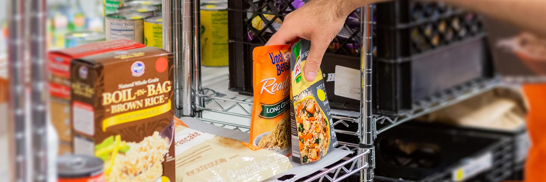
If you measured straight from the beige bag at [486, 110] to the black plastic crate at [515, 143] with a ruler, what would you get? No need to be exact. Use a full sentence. distance from the beige bag at [486, 110] to the black plastic crate at [515, 143] is roughly 13 cm
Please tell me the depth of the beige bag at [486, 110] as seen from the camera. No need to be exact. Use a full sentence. The estimated depth of the beige bag at [486, 110] from the camera is 249 cm.
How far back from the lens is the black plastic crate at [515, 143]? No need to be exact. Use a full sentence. The black plastic crate at [515, 143] is at a depth of 240 cm.
